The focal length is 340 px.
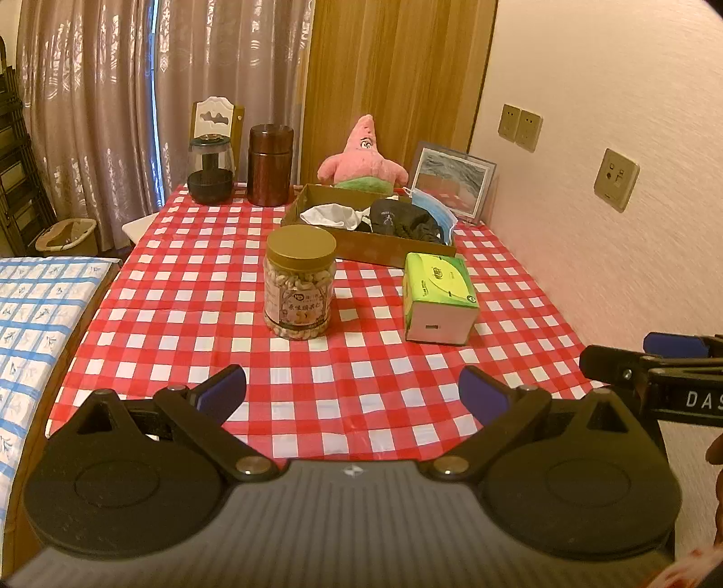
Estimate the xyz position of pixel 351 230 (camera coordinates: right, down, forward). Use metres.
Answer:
(-0.001, -0.101, 0.614)

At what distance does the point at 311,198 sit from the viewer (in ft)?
2.627

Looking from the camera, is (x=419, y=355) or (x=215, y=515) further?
(x=419, y=355)

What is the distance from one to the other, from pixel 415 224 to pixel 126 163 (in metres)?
1.750

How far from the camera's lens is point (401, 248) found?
2.050 feet

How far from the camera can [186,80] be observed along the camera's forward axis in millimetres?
1354

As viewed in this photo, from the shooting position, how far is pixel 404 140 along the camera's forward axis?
912 millimetres

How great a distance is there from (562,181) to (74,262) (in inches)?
60.22

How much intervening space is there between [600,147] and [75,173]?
2.439 metres

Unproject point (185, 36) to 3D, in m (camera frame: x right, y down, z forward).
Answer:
(-0.843, -1.260, 1.199)

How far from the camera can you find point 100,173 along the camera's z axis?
5.006 ft

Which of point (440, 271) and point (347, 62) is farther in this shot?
point (347, 62)

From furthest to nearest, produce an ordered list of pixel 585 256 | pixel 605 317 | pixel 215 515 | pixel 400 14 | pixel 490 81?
pixel 490 81
pixel 400 14
pixel 585 256
pixel 605 317
pixel 215 515

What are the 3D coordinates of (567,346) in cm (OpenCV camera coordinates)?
(38.8, 10.9, 50.8)

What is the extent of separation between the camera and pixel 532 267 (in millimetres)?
686

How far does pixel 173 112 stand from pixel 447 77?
1413 mm

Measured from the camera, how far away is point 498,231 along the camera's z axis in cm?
82.5

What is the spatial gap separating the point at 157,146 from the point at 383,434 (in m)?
1.870

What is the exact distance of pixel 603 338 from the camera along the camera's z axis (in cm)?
47.0

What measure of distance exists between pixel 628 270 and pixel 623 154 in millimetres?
200

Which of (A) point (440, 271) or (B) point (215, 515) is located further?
(A) point (440, 271)

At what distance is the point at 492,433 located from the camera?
0.229 ft

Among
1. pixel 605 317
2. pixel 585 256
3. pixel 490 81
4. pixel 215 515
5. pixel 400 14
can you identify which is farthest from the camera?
pixel 490 81
